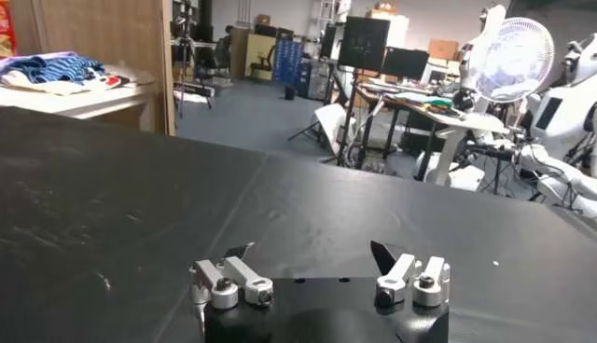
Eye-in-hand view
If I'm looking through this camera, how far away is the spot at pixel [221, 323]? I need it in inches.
Roughly 5.3 inches from the viewpoint.

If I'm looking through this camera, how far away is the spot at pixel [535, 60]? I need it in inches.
Roughly 51.0 inches from the viewpoint.

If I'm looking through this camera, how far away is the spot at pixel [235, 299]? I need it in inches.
Roughly 5.8 inches from the viewpoint.

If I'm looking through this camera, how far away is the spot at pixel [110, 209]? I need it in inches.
Roughly 14.8 inches from the viewpoint.

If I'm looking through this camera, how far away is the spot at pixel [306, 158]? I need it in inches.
Roughly 120.6 inches from the viewpoint.

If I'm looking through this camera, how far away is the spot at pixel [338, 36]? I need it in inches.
Roughly 111.3 inches from the viewpoint.

